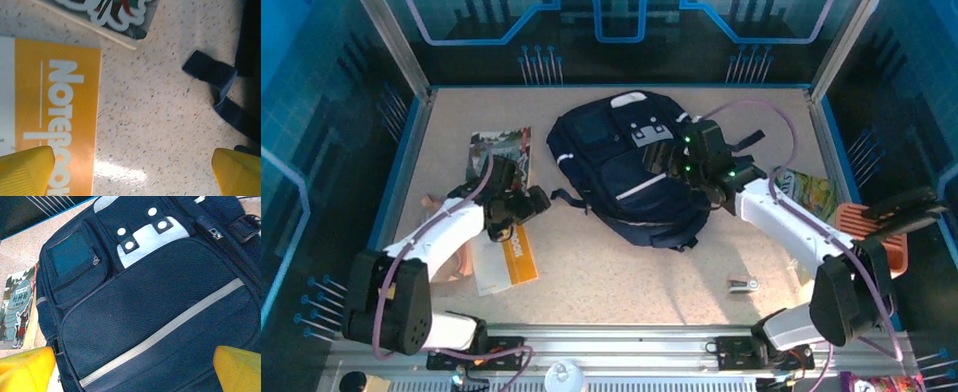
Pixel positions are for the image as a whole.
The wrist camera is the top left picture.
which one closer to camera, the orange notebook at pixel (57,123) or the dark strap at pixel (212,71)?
The orange notebook

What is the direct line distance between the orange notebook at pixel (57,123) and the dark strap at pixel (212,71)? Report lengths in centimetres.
Approximately 14.8 cm

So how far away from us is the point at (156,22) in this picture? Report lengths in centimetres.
Approximately 14.3 cm

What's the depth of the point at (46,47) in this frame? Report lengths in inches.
Approximately 4.7 in

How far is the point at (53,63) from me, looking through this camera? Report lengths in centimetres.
Approximately 12.2 cm

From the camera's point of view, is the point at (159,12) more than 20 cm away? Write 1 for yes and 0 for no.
0

